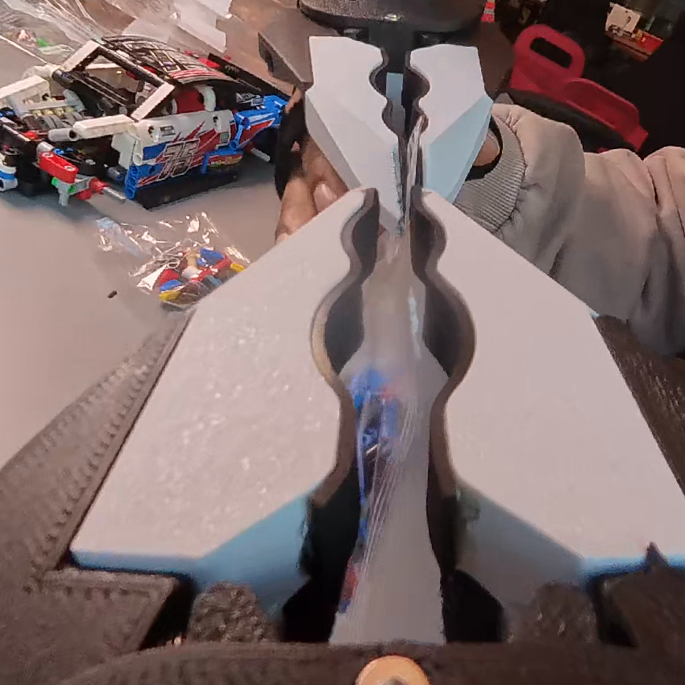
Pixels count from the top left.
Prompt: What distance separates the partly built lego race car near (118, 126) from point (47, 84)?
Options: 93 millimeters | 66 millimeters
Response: 66 millimeters

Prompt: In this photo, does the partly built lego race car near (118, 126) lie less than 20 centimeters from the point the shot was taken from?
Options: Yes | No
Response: No

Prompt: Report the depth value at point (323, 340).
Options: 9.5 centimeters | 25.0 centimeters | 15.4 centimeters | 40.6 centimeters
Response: 9.5 centimeters

